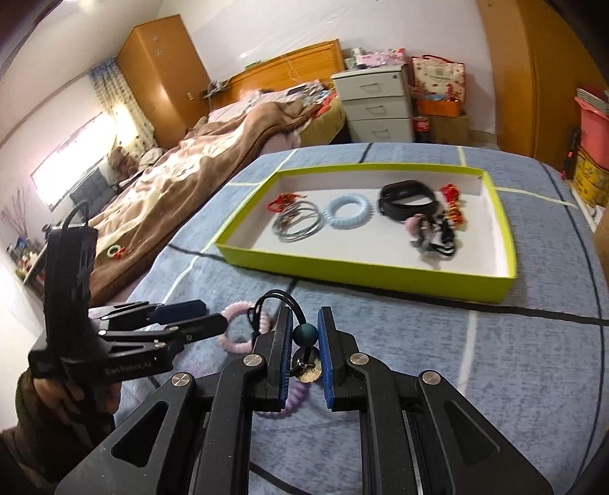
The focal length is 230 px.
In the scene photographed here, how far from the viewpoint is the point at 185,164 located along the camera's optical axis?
1061 millimetres

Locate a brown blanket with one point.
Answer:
(183, 160)

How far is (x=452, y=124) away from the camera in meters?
1.079

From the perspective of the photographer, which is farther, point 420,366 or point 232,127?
point 232,127

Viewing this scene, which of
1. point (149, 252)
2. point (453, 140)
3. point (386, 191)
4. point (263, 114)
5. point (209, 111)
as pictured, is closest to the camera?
point (386, 191)

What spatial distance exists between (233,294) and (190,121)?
2333 millimetres

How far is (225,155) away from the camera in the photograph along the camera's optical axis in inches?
31.68

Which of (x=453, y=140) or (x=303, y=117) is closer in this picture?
(x=303, y=117)

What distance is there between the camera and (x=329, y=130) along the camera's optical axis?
3.724 feet

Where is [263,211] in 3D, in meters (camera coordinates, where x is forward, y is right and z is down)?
(0.302, -0.052, -0.059)

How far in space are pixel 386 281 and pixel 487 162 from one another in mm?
264

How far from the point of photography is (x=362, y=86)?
0.990m

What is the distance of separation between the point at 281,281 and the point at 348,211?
0.109 meters

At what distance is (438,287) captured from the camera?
145 millimetres

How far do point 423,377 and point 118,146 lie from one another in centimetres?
284.3

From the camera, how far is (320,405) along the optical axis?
0.134 meters

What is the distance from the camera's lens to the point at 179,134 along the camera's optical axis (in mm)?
1921

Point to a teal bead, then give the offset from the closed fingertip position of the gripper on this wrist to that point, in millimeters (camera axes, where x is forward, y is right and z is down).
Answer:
(305, 334), offset (-18, 0, 2)

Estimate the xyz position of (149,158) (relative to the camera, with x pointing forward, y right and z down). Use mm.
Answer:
(1946, -1640, -1043)
